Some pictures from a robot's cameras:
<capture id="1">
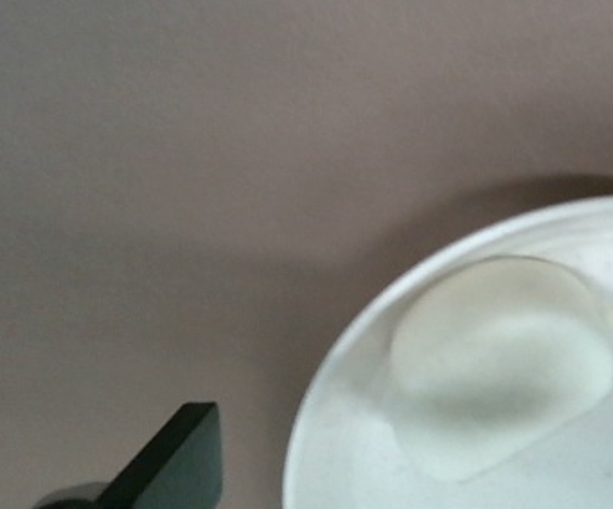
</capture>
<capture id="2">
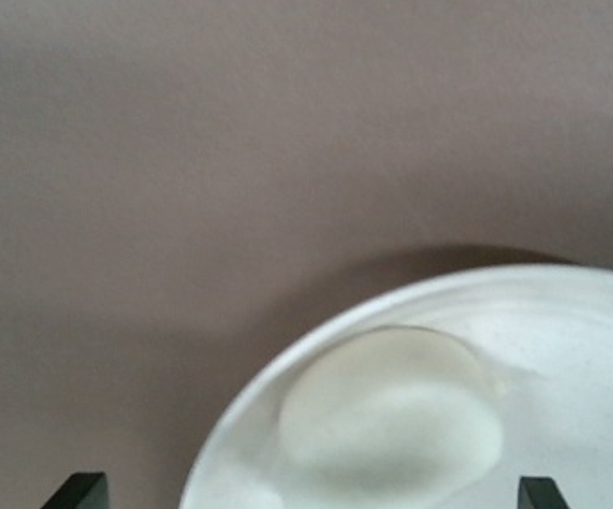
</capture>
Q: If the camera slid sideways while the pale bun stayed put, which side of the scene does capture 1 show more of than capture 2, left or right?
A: left
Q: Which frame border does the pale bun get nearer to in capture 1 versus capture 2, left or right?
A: right
